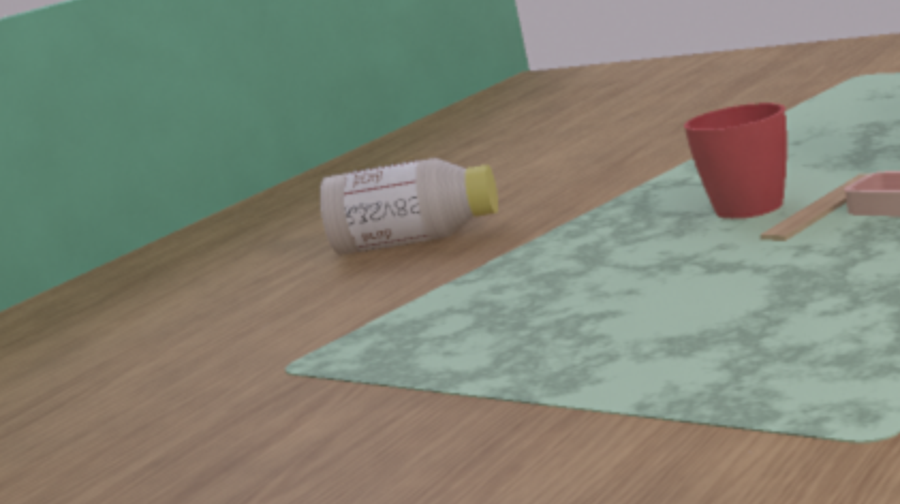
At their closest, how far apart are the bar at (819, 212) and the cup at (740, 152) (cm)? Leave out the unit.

2.0

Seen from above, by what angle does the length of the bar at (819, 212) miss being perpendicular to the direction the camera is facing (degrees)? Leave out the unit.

47

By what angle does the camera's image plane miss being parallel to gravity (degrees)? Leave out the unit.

15

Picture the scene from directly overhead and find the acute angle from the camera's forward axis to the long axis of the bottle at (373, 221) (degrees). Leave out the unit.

77

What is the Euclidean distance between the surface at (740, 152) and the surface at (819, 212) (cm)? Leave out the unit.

5.4

